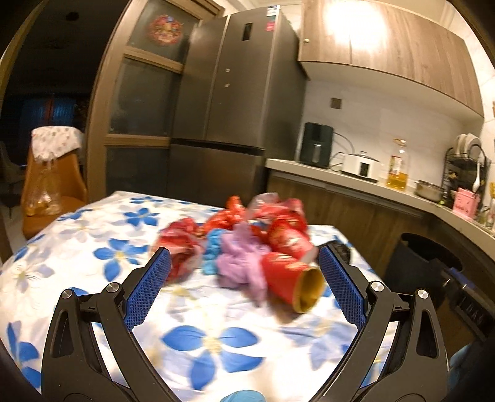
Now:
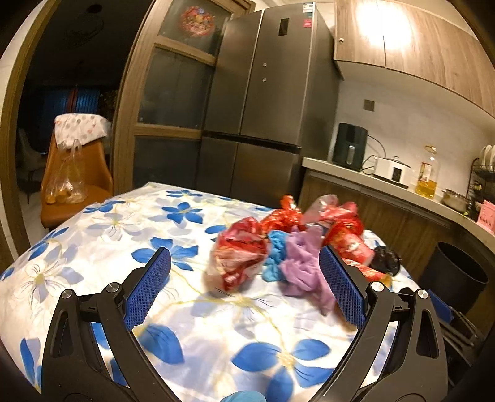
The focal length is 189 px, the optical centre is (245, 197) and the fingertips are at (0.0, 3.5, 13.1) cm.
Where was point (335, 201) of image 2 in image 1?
[275, 199]
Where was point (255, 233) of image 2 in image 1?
[190, 231]
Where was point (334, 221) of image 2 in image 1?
[273, 218]
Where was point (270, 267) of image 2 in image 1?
[209, 262]
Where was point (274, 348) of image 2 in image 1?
[201, 332]
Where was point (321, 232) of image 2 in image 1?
[252, 228]
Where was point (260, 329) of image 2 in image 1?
[190, 314]
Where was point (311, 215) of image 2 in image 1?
[248, 212]
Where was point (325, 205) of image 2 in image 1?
[262, 203]
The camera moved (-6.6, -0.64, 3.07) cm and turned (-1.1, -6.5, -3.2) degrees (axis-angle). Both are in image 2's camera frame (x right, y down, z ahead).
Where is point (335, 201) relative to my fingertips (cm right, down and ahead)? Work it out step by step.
In image 1: (275, 199)
Lens distortion: too large to triangulate
Estimated depth ≈ 30.8 cm
Right of the camera ≈ 16.0 cm
Down from the camera ≈ 0.8 cm
Offset = (right, down, depth) - fingertips = (16.0, 0.8, 30.8) - (0.0, 3.5, 13.1) = (16.0, -2.7, 17.7) cm
Would closing now pinch that exact spot? no
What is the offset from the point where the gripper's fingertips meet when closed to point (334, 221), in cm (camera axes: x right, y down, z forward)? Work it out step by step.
In image 1: (273, 218)
Lens distortion: too large to triangulate
Estimated depth ≈ 28.7 cm
Right of the camera ≈ 14.7 cm
Down from the camera ≈ 4.1 cm
Offset = (right, down, depth) - fingertips = (14.7, 4.1, 28.7) - (0.0, 3.5, 13.1) = (14.7, 0.6, 15.6) cm
Would closing now pinch that exact spot? no
